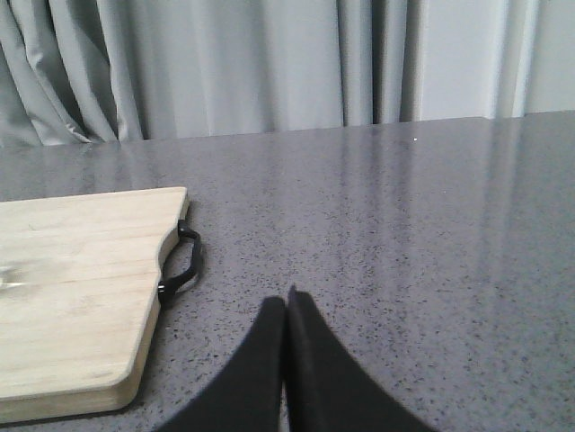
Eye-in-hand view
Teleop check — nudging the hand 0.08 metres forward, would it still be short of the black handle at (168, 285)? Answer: Yes.
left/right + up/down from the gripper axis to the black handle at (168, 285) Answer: 0.079 metres left, then 0.080 metres down.
